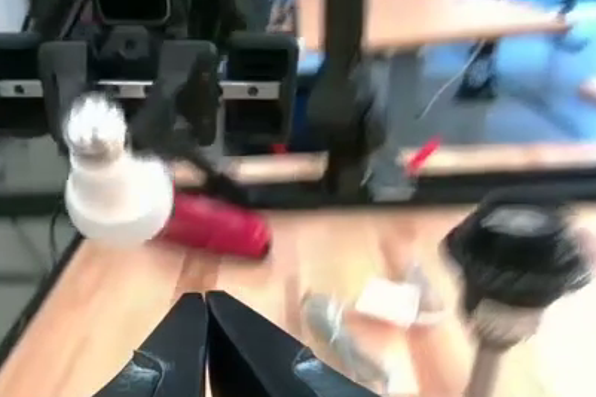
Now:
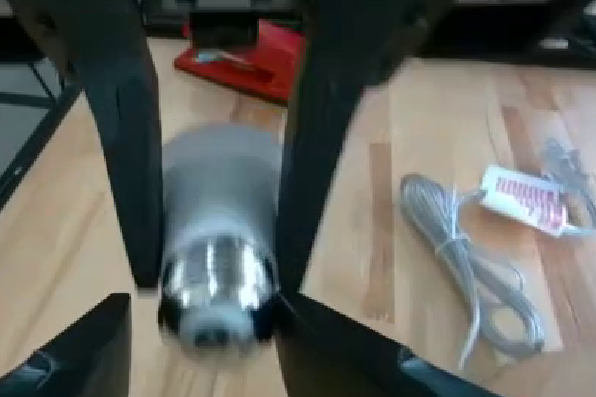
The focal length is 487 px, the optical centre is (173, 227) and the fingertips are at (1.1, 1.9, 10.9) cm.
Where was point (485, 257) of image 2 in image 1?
[362, 346]
